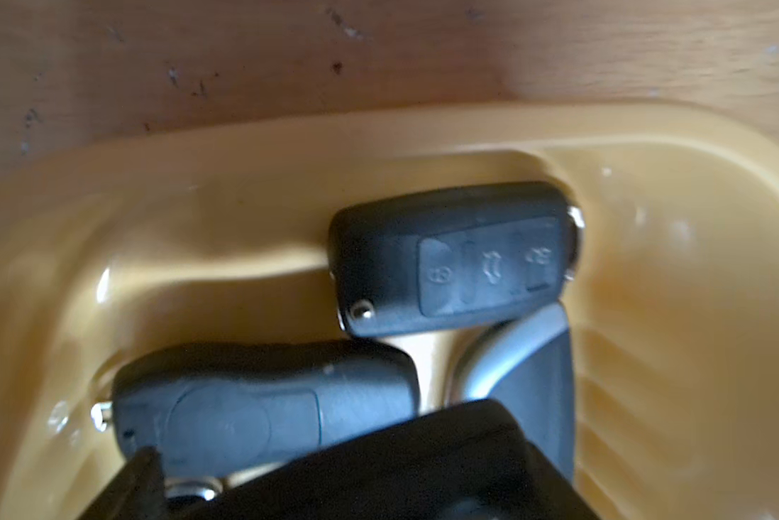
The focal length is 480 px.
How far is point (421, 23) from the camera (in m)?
0.125
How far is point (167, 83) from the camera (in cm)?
11.9
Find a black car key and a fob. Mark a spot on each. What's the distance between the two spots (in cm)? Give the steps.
Black car key: at (463, 256), depth ~ 12.0 cm
Fob: at (231, 407), depth ~ 12.1 cm
Gap across the image ~ 6.8 cm
Depth gap = 12.1 - 12.0 = 0.1 cm
Total distance = sqrt(gap across the image**2 + depth gap**2) = sqrt(6.8**2 + 0.1**2) = 6.8 cm
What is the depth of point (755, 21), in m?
0.137
